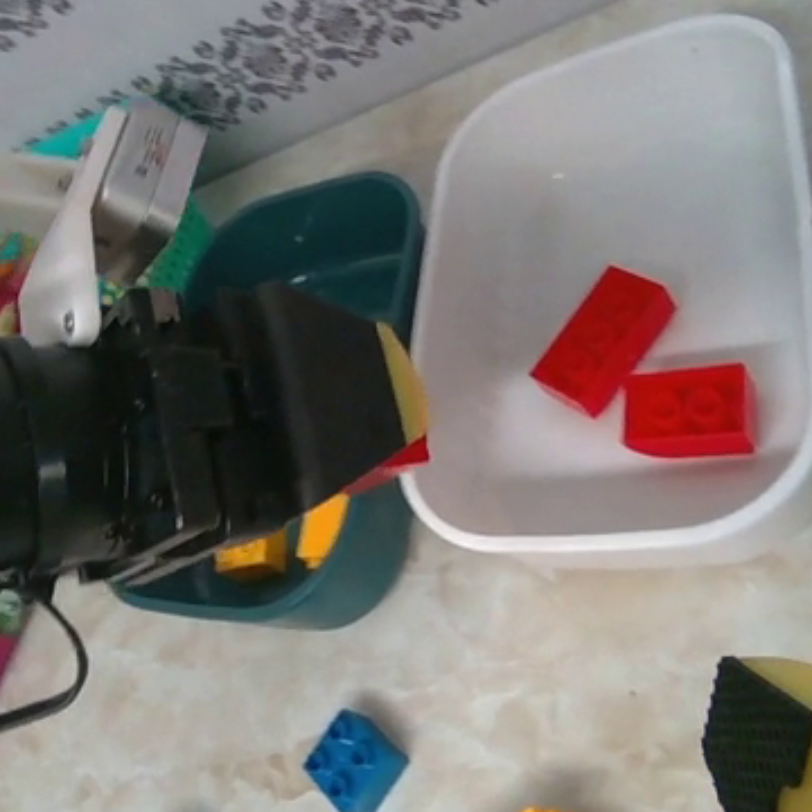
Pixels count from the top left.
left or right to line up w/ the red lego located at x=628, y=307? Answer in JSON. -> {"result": "right"}
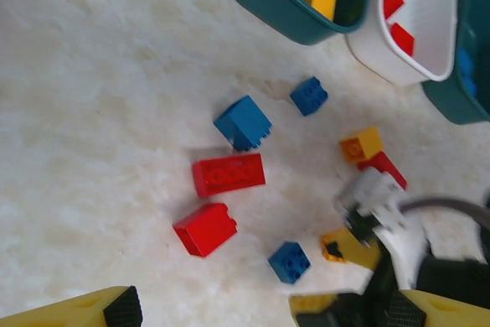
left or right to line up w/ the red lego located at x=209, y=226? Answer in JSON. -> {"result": "left"}
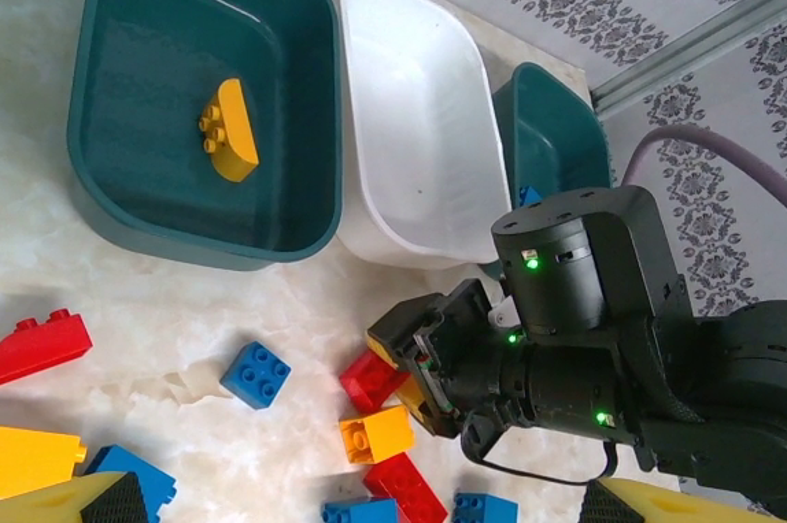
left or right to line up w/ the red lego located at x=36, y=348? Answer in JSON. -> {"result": "left"}
